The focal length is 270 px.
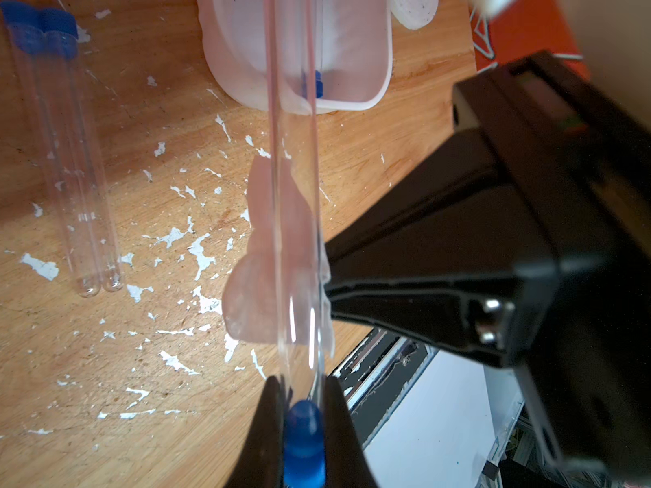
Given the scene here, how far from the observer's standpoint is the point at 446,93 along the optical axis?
43.2 cm

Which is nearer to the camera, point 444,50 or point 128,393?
point 128,393

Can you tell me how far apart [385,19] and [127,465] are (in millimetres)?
400

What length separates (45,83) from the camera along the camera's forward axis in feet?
0.500

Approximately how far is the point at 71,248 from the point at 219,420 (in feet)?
0.581

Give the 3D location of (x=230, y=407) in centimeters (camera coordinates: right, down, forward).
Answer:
(-8.7, 13.9, 24.7)

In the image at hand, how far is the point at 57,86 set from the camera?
156 millimetres

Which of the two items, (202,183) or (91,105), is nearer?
(91,105)

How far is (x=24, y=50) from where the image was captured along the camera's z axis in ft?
0.477

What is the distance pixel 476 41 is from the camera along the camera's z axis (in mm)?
539

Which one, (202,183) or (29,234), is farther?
(202,183)

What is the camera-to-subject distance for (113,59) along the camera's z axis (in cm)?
17.2

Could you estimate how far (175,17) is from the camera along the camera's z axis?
19.2 cm

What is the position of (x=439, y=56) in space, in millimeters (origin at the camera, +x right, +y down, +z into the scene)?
(169, -262, 413)

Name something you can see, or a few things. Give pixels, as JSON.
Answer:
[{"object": "tube", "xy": [293, 169]}]

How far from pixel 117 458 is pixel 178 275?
0.130 m

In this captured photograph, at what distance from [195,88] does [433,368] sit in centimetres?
49.0

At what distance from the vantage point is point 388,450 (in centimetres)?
40.8
